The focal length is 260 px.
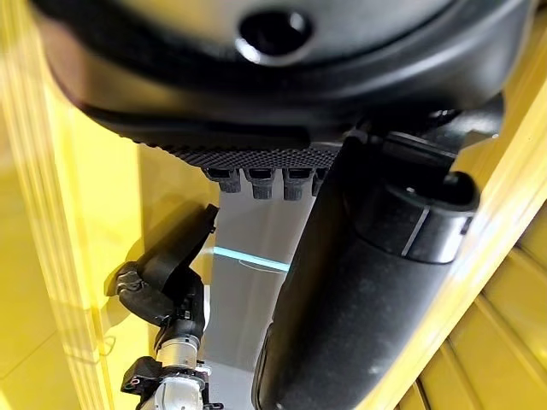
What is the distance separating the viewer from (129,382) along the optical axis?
0.322m

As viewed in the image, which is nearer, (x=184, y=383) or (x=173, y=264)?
(x=184, y=383)

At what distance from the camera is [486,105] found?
5.4cm

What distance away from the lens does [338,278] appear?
6.7 centimetres

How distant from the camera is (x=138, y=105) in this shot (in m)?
0.062

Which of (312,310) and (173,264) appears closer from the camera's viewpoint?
(312,310)

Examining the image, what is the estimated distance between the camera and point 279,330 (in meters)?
0.088

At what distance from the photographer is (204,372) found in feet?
1.090

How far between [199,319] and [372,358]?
35.2 centimetres

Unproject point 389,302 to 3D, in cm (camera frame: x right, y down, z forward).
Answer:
(2.7, 2.2, 6.6)

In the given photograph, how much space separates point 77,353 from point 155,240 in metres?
0.189

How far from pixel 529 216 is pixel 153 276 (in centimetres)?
44.1

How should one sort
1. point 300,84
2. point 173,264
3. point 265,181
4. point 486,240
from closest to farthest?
point 300,84
point 265,181
point 486,240
point 173,264

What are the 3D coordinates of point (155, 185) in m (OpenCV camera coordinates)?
(-0.203, -0.046, 0.406)

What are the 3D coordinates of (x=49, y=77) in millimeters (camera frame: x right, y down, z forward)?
(-197, -115, 214)

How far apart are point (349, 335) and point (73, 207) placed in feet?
1.033

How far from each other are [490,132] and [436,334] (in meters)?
0.289

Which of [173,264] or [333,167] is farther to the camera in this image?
[173,264]

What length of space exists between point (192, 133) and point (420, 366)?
1.153ft

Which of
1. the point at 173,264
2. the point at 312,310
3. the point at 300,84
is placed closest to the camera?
the point at 300,84

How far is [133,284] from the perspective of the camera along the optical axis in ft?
1.181

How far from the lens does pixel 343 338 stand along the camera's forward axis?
7.4cm

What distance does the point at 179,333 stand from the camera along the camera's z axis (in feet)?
1.141
